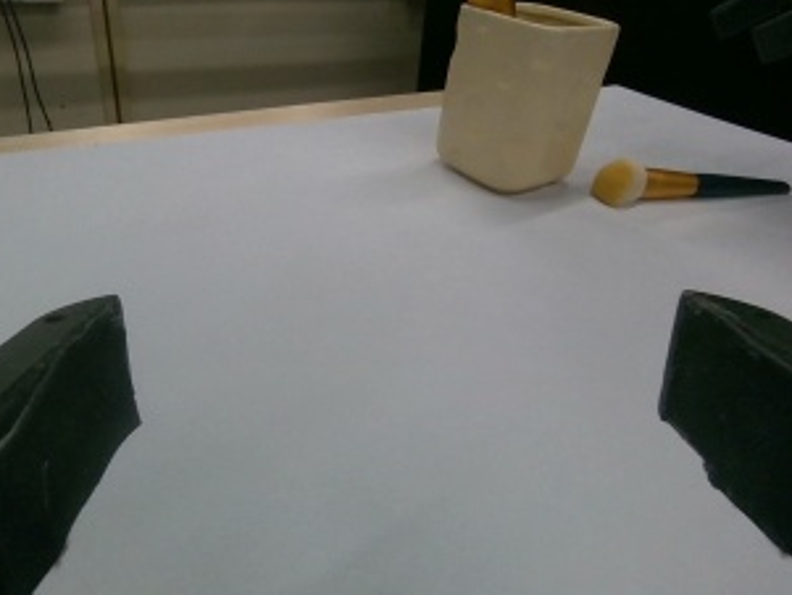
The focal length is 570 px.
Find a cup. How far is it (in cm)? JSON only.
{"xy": [527, 69], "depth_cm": 33.9}
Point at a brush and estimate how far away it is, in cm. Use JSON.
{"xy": [627, 182], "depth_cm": 38.4}
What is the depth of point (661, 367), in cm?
25.3
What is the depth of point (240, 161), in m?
0.396
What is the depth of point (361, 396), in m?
0.223
